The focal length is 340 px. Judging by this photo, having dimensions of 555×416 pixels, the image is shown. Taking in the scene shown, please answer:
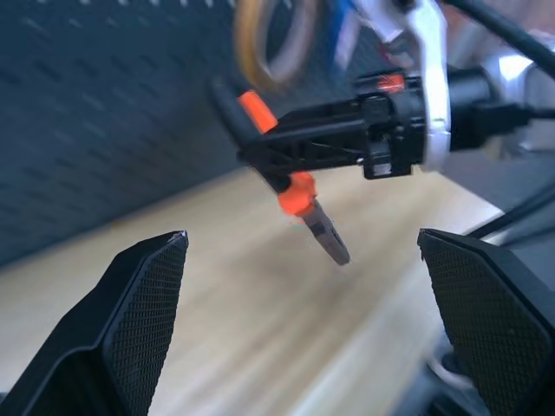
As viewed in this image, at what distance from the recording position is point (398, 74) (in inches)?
7.24

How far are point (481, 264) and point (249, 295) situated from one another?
0.852 ft

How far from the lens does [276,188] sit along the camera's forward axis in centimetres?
20.9

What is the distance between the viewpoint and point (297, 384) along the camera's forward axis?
26.5 centimetres

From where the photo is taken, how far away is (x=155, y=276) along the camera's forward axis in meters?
0.08

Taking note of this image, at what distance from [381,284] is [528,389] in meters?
0.31

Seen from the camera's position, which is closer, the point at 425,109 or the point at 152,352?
the point at 152,352

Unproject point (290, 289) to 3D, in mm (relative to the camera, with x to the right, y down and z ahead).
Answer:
(14, 78, 330)

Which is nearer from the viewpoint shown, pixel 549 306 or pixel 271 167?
pixel 549 306

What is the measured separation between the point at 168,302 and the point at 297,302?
0.25 meters

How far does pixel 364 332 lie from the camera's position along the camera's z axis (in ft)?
1.03

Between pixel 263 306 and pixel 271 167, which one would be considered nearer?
pixel 271 167

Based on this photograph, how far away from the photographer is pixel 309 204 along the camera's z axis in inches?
8.51

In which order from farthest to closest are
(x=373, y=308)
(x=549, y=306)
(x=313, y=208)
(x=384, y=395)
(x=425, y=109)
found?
(x=373, y=308) → (x=384, y=395) → (x=313, y=208) → (x=425, y=109) → (x=549, y=306)

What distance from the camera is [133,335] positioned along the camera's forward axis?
66mm

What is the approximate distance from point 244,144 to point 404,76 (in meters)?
0.09

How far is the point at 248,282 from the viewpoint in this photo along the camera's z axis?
325 mm

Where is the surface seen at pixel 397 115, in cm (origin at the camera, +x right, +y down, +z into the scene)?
(6.0, -4.7, 16.8)

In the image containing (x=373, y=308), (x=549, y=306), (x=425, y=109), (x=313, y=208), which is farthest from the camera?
(x=373, y=308)

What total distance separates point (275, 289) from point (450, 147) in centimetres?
20.3

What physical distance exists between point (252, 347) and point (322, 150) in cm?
18.2

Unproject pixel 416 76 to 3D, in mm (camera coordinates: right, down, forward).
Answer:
(71, -68, 173)

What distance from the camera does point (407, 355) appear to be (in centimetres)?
30.3
